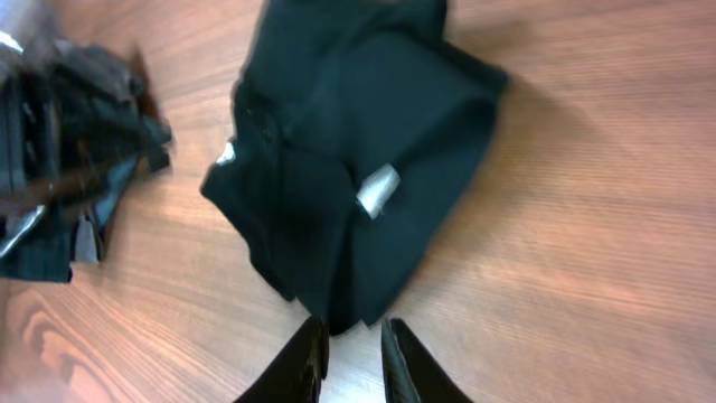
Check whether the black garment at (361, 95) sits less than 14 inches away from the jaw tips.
yes
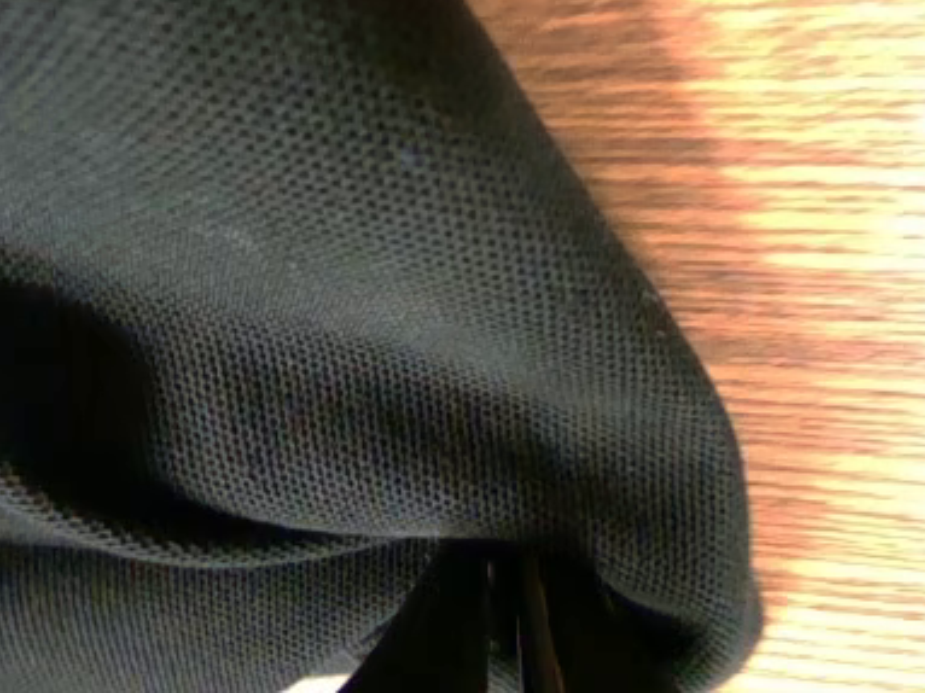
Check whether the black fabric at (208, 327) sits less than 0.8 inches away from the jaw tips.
no
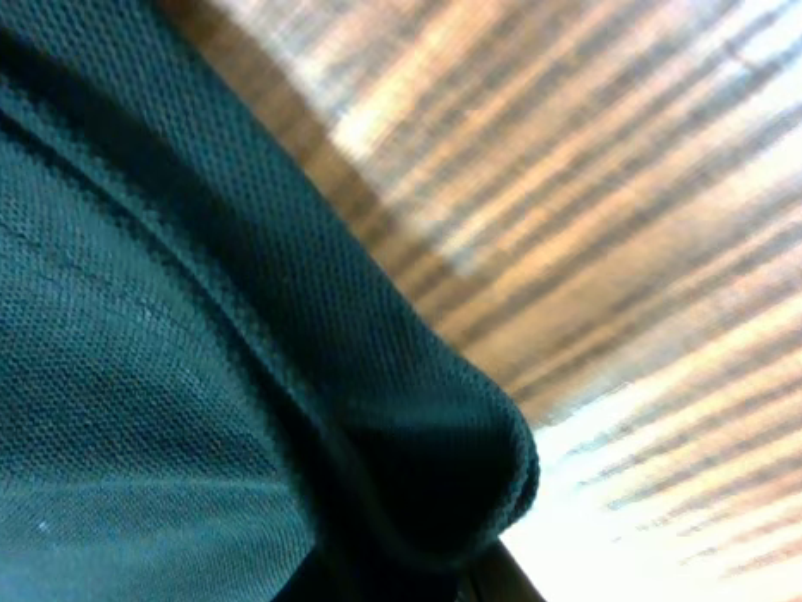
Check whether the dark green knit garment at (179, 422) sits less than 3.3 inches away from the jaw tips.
yes
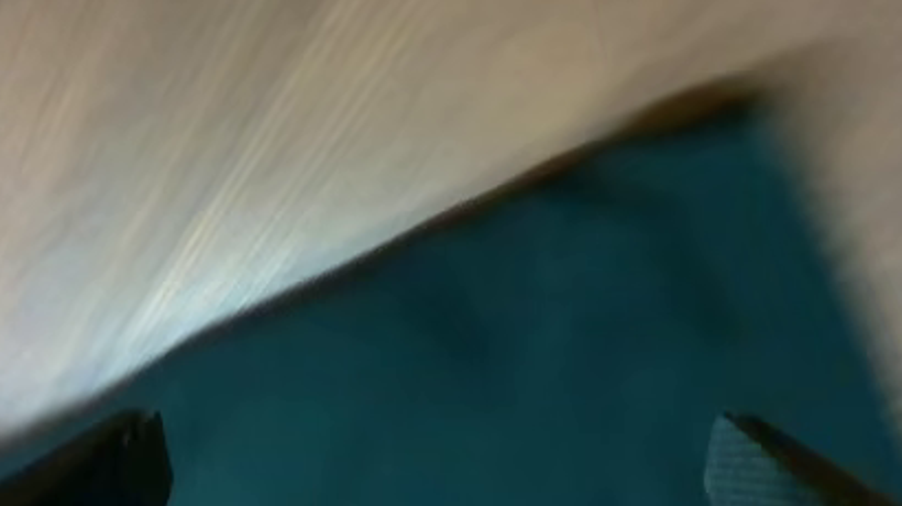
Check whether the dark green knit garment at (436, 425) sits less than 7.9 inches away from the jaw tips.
yes
